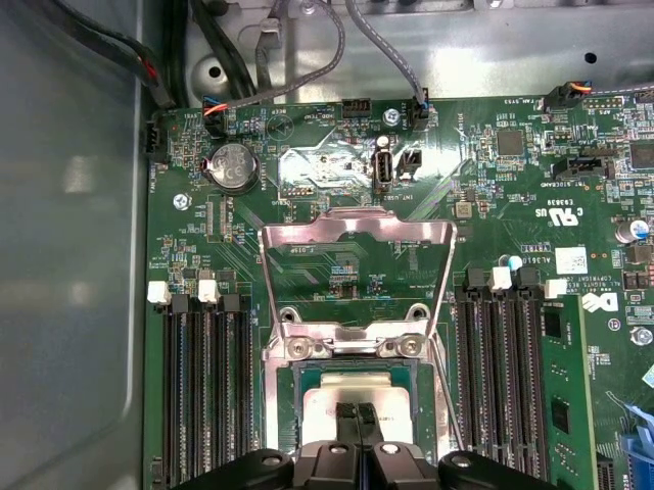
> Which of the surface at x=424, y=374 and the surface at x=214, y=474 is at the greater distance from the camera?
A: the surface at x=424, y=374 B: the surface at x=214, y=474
A
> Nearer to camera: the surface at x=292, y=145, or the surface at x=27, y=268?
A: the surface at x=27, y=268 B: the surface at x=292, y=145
A
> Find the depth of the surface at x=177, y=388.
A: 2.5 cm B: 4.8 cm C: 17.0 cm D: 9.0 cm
C
